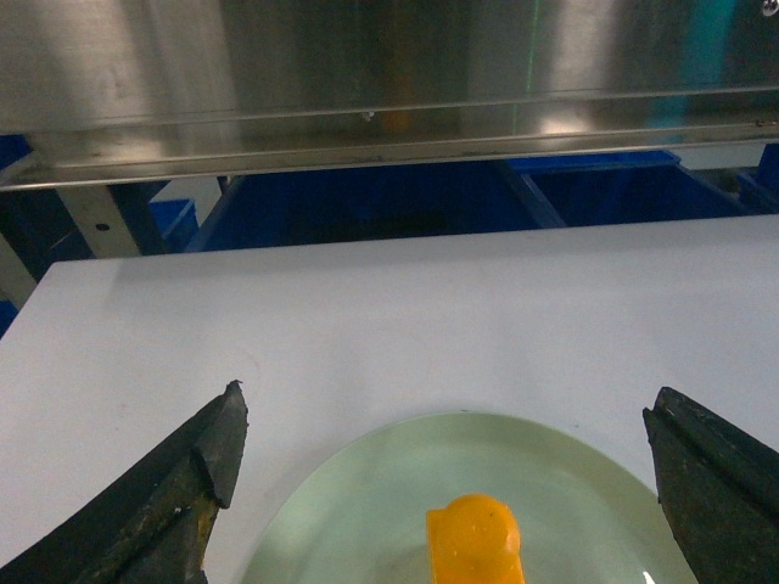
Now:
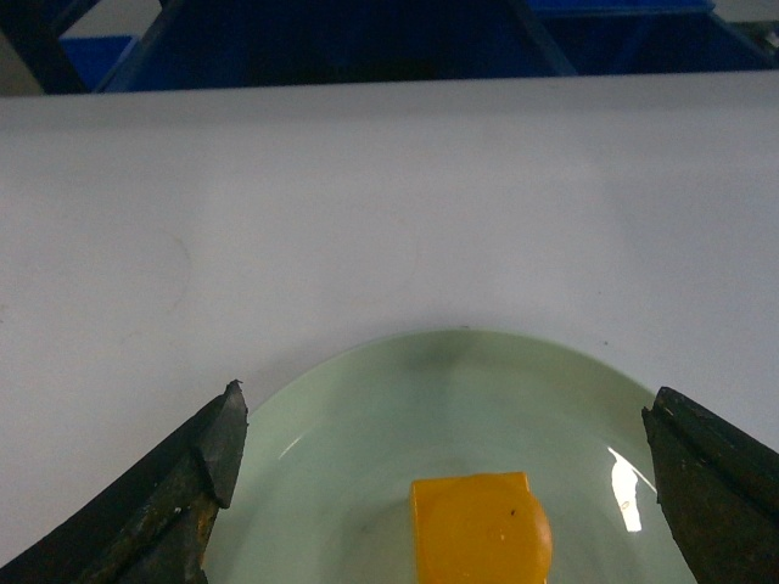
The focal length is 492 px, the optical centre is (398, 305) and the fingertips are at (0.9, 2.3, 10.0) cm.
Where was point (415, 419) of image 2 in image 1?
[429, 484]
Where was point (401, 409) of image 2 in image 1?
[418, 477]
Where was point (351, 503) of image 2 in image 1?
[382, 548]
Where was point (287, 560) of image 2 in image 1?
out of view
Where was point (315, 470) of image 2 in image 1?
[353, 524]
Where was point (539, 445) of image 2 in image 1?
[529, 505]
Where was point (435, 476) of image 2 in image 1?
[440, 508]
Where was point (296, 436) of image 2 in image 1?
[338, 498]
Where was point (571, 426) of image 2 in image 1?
[554, 490]
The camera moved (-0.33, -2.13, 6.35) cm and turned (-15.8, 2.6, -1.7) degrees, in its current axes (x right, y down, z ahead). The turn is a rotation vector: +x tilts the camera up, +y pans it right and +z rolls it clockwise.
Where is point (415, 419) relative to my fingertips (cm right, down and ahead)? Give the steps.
Match in image 1: (429, 484)
Lens distortion: small
Without the rotation = (429, 484) rotated by (15.8, -2.6, 1.7) degrees = (402, 341)
Disparity in y = 341 - 419 = -78 px
Pixels from centre = 341 - 305 = 36 px
Depth = (focal length * move down - pixels from centre * move ahead) / disparity = (492 * (-2.13) - 36 * 6.35) / (-78) = (-1047.96 - 228.6) / (-78) = -1276.56 / (-78) = 16.4 cm
Right of the camera = (x - centre x) * depth / focal length = (415 - 398) * 16.4 / 492 = 0.6 cm
Down from the camera = (y - centre y) * depth / focal length = (419 - 305) * 16.4 / 492 = 3.8 cm
Offset = (right, down, depth) - fingertips = (0.6, 3.8, 16.4) - (0.9, 2.3, 10.0) = (-0.3, 1.5, 6.4) cm
Between the fingers? no
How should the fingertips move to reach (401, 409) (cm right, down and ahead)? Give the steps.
Match in image 1: (418, 477)
Lens distortion: small
Without the rotation = (418, 477) rotated by (15.8, -2.6, 1.7) degrees = (392, 335)
Disparity in y = 335 - 409 = -74 px
Pixels from centre = 335 - 305 = 30 px
Depth = (focal length * move down - pixels from centre * move ahead) / disparity = (492 * (-2.13) - 30 * 6.35) / (-74) = (-1047.96 - 190.5) / (-74) = -1238.46 / (-74) = 16.7 cm
Right of the camera = (x - centre x) * depth / focal length = (401 - 398) * 16.7 / 492 = 0.1 cm
Down from the camera = (y - centre y) * depth / focal length = (409 - 305) * 16.7 / 492 = 3.5 cm
Offset = (right, down, depth) - fingertips = (0.1, 3.5, 16.7) - (0.9, 2.3, 10.0) = (-0.8, 1.2, 6.7) cm
Between the fingers? no
